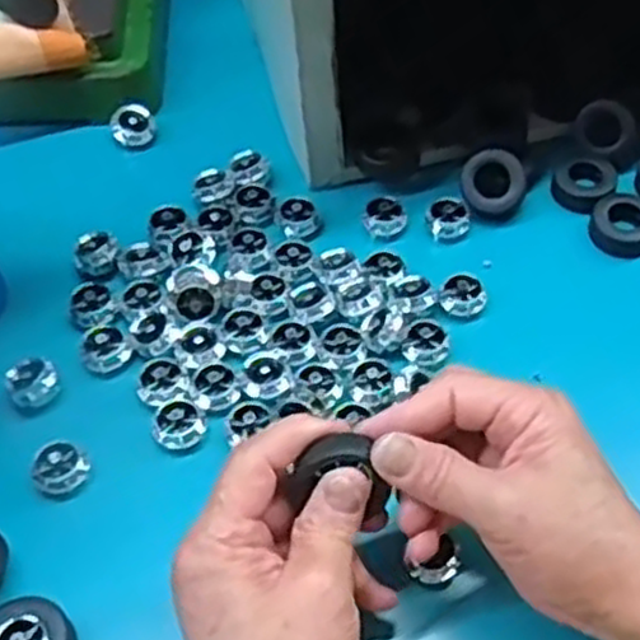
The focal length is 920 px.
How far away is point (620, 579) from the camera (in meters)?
0.323

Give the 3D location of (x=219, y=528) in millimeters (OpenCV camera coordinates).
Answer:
(-35, 74, 331)

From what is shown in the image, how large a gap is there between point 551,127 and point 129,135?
258 mm

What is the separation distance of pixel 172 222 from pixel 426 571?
247 millimetres

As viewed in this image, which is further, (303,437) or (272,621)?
(303,437)

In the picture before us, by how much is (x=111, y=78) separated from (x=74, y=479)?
267 mm

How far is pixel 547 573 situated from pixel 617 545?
1.08 inches

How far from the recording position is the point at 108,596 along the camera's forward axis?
1.330 ft

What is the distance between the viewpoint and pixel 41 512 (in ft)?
1.421

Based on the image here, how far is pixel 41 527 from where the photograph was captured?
429 mm

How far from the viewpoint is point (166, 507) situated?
432 millimetres

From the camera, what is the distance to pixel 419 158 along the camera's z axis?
21.66 inches

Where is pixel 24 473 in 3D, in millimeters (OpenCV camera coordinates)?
(-135, 72, 444)

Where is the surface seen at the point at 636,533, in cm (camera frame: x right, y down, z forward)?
(11.7, 7.9, 33.0)

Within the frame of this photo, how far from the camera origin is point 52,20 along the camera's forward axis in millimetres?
563

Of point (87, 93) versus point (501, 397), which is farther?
point (87, 93)

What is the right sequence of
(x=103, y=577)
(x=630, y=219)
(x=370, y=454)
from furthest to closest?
(x=630, y=219), (x=103, y=577), (x=370, y=454)

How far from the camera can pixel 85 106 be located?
58.7 cm

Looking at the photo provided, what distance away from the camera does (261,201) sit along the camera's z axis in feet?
1.761

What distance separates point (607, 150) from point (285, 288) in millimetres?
215

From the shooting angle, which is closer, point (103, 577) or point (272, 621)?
point (272, 621)

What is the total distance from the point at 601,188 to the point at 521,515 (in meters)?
0.265

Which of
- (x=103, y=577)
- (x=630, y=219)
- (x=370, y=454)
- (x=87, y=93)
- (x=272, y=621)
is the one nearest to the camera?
(x=272, y=621)
